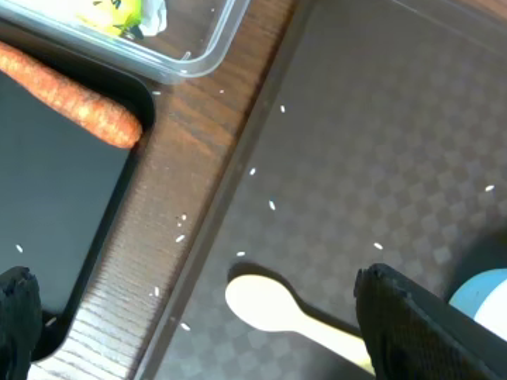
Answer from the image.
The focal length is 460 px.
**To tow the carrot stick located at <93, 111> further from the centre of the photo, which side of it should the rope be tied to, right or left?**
left

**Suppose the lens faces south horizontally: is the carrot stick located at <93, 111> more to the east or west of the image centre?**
east

